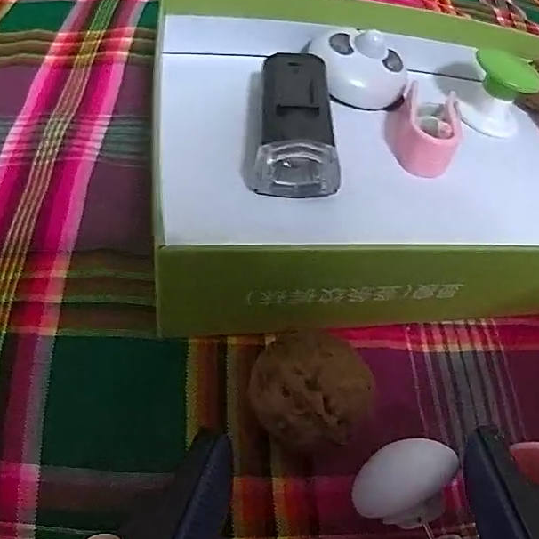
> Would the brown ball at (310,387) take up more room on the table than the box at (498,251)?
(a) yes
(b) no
b
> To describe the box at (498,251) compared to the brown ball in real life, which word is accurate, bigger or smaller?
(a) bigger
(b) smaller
a
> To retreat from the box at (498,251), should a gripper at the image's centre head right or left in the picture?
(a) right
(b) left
b
